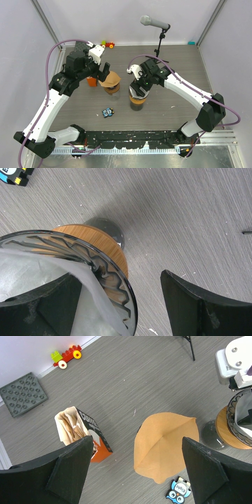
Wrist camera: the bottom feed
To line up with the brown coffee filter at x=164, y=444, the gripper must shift right.
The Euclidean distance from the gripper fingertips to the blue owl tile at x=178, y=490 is 32.7 centimetres.
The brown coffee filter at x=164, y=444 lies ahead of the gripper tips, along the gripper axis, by 6.9 centimetres.
